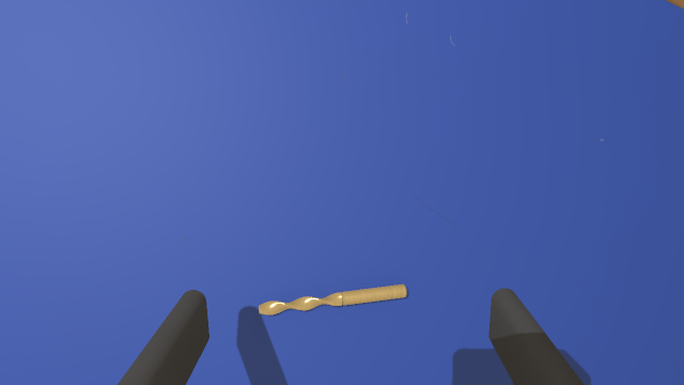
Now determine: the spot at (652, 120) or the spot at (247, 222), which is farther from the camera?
the spot at (652, 120)
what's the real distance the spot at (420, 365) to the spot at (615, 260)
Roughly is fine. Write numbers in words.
eleven centimetres
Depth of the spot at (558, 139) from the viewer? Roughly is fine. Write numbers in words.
twenty-three centimetres
